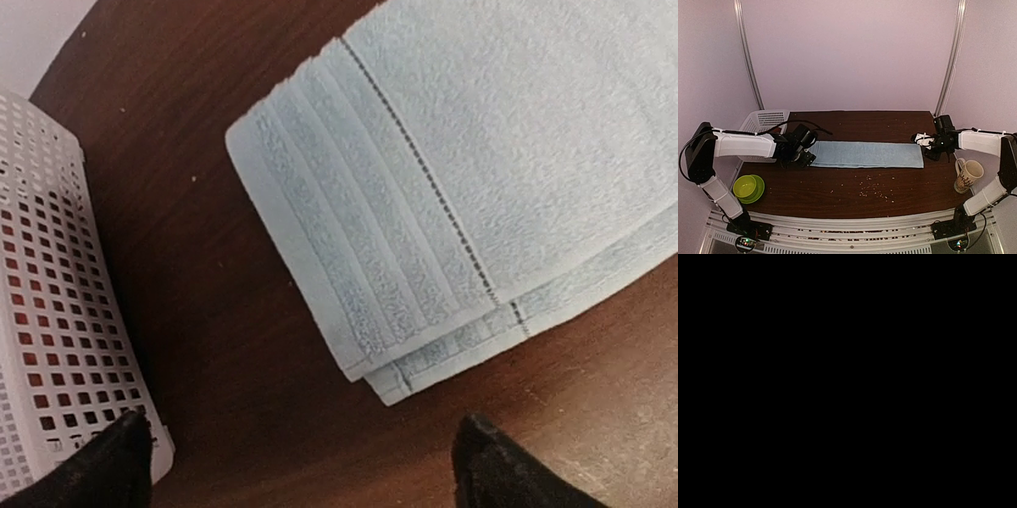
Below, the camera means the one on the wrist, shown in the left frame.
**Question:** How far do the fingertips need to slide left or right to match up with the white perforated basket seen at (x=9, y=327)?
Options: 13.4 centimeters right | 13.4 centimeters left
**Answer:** 13.4 centimeters left

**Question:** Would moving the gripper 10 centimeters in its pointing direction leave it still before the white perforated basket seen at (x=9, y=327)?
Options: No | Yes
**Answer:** No

